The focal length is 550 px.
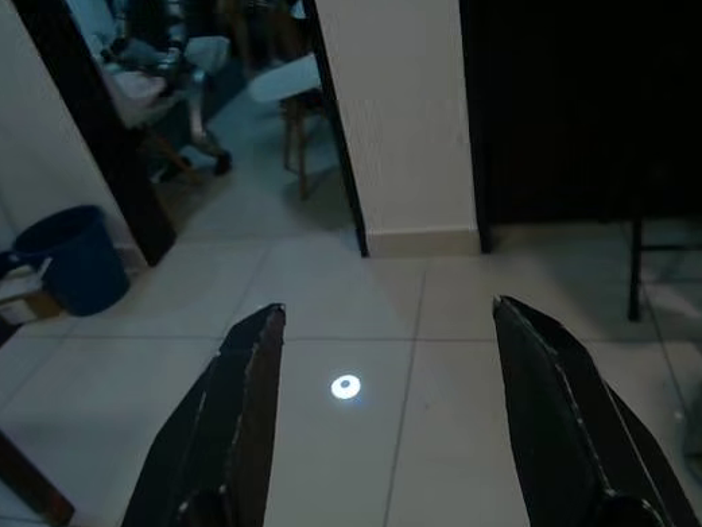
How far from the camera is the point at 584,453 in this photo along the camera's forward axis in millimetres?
72

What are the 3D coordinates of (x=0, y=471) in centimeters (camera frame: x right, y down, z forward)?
(-59.7, 35.4, 93.8)

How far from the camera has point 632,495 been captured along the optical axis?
66 mm

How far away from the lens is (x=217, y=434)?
0.240 ft

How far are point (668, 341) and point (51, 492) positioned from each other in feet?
4.049

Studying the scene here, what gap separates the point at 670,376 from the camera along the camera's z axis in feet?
3.467

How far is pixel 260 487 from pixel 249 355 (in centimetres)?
2.2

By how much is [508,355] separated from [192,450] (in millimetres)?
57

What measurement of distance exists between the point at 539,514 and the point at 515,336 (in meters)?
0.029

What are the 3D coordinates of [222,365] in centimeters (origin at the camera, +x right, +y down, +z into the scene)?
(-2.0, 1.6, 8.4)

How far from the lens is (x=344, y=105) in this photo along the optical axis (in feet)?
4.274

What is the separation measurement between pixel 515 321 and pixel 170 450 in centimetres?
6.2

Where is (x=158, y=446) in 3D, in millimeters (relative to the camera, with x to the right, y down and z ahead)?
(-28, 27, 80)

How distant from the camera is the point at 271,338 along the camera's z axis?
102 millimetres

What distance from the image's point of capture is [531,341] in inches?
3.57

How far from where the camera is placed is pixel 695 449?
3.068ft

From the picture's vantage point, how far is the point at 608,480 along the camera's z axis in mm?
68
